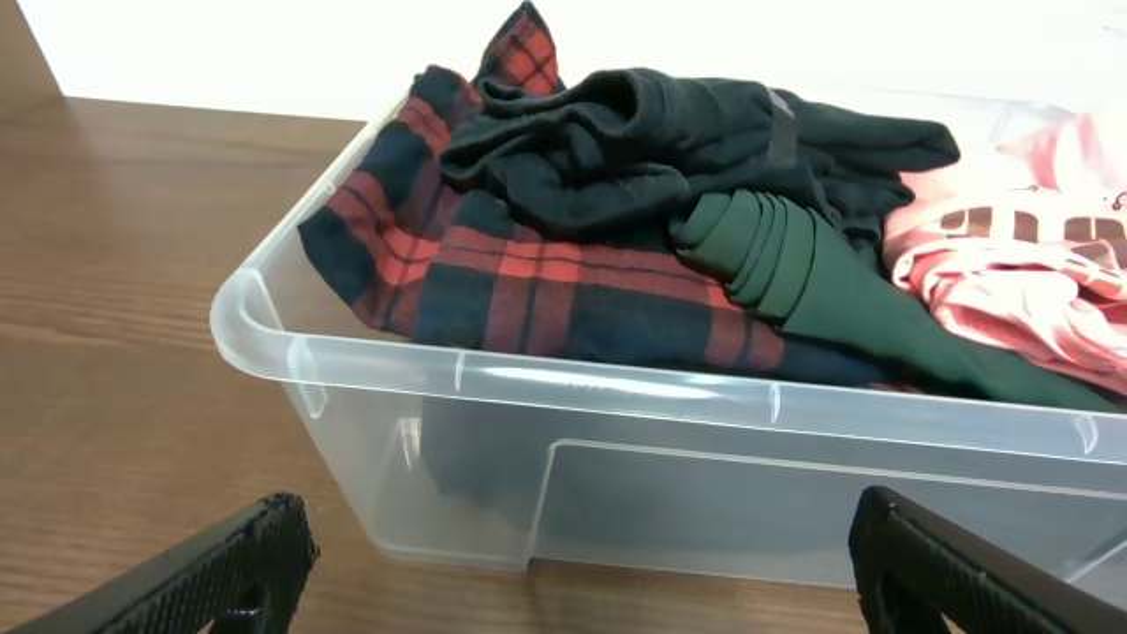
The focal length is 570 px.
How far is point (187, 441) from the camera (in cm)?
27.9
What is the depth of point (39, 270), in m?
0.371
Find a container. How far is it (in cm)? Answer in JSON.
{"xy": [511, 458], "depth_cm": 18.4}
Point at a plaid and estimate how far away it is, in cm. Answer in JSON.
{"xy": [448, 275], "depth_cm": 20.2}
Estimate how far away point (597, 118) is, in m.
0.201
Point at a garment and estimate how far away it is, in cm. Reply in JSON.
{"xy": [601, 157], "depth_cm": 20.4}
